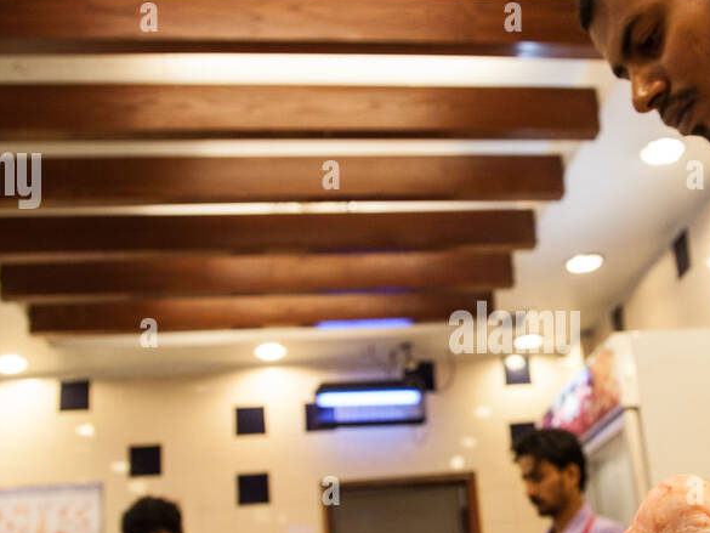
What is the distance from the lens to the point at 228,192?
538cm

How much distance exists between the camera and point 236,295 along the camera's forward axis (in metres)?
6.55

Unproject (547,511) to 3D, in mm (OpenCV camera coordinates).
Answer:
(912, 1165, 4333)

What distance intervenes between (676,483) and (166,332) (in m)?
6.36

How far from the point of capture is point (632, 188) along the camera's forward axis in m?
5.90

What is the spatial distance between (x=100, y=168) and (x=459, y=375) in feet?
13.1

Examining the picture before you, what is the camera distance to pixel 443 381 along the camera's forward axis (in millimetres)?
8385

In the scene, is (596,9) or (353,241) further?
(353,241)

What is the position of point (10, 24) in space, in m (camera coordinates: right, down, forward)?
(-1.35, -0.94, 4.25)

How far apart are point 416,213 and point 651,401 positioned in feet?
6.29

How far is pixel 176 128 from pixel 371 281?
6.45ft

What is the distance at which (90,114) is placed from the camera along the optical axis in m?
4.88

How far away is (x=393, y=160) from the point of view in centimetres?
545

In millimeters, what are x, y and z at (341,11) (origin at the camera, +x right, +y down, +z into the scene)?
(-35, -1069, 4262)

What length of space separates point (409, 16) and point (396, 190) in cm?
126

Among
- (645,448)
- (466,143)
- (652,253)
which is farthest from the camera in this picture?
(652,253)

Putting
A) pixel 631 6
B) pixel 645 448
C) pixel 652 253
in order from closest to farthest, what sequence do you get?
1. pixel 631 6
2. pixel 645 448
3. pixel 652 253

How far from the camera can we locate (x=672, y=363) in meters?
4.88

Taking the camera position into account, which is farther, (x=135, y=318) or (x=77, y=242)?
(x=135, y=318)

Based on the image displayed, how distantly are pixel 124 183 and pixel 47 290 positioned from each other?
4.64ft

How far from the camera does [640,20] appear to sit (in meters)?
1.59

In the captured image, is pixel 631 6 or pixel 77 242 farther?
pixel 77 242

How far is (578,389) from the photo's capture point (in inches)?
230
